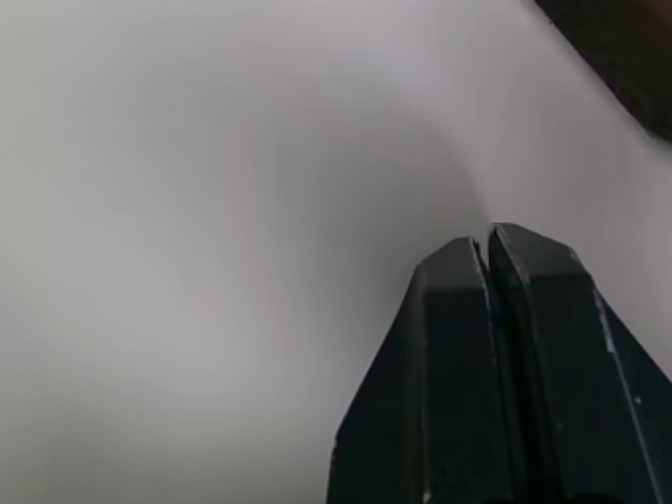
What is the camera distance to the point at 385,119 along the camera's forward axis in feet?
0.37

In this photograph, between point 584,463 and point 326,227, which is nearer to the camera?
point 584,463

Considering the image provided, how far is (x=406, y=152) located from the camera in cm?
11.0

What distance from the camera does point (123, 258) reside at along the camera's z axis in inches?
4.12

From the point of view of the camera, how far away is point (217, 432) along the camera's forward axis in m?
0.10

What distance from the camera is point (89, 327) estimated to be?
0.10m

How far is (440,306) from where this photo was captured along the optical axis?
7.2 centimetres

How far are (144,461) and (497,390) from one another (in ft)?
0.16

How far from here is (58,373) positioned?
0.323ft

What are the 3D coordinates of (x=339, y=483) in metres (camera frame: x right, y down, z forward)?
(0.000, 0.018, 0.062)

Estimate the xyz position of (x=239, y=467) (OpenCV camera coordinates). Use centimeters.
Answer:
(-1.1, 2.5, 9.4)

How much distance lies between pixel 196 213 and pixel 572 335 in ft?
0.19

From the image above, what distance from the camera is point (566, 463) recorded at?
57 millimetres

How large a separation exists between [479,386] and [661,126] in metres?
0.04

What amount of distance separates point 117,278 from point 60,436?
2.0 cm

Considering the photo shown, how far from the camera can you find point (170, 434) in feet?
0.32

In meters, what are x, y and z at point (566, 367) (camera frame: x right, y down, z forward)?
(0.019, 0.010, 0.064)

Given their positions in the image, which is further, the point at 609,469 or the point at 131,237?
the point at 131,237

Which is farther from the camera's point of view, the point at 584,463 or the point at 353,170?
the point at 353,170

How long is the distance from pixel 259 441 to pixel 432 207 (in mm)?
38

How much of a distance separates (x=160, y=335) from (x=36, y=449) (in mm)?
19
